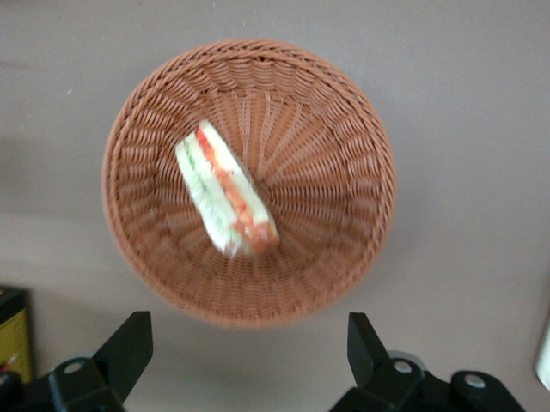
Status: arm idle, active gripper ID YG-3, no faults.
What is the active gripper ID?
The active gripper ID is YG-3.
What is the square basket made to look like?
The basket is round, not square.
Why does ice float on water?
Ice floats because it is less dense than liquid water.
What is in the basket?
A sandwich is in the basket.
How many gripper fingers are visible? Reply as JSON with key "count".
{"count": 2}
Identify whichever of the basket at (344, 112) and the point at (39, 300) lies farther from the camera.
point at (39, 300)
